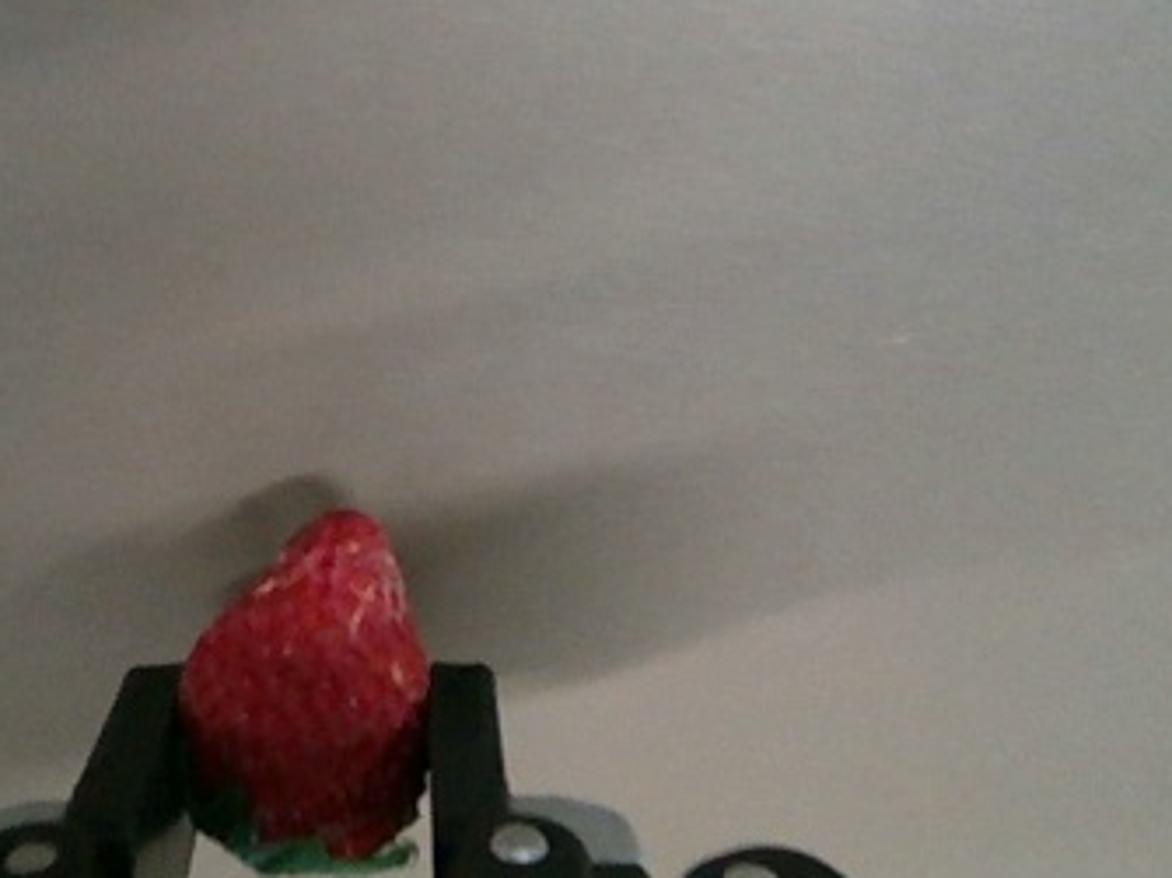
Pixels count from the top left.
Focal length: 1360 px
[request] 1.1 centimetres of clearance, enough for the strawberry @ (x=306, y=676)?
A. No
B. Yes
[reply] A. No
